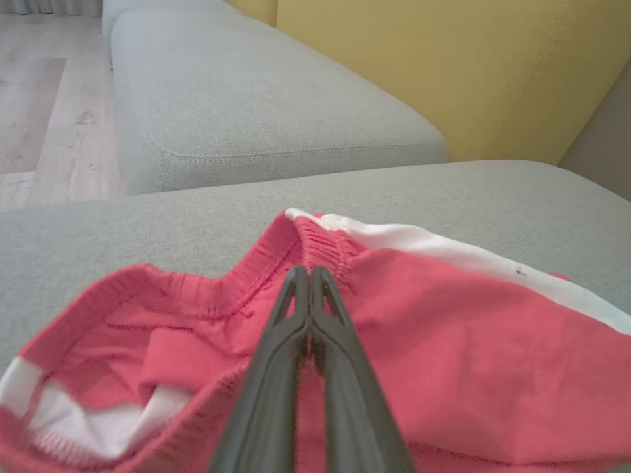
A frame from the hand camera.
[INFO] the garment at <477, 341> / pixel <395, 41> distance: 818 mm.
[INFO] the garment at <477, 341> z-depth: 154 mm.
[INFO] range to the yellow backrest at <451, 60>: 660 mm.
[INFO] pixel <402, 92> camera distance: 783 mm.
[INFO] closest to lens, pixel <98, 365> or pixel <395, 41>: Pixel <98, 365>.
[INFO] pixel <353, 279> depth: 144 mm.
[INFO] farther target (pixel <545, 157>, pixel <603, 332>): Pixel <545, 157>.
